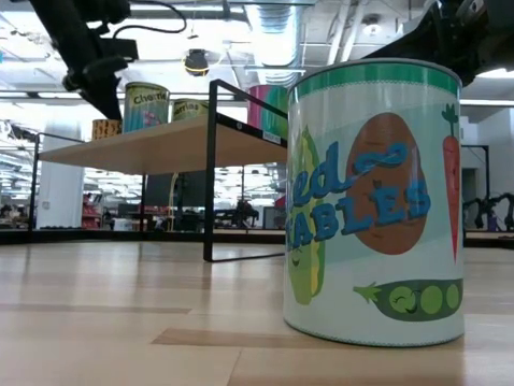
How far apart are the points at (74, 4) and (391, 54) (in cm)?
48.6
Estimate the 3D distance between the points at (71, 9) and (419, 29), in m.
0.497
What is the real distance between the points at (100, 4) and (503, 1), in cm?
56.4
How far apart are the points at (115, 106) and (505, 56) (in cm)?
54.6
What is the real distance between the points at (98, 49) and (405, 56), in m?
0.477
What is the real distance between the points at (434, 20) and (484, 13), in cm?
6.4
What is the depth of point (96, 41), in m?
0.542
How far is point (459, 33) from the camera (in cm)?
27.1
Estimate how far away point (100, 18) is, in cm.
56.3
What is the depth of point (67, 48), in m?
0.521
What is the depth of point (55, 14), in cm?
50.3
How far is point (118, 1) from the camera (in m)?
0.571
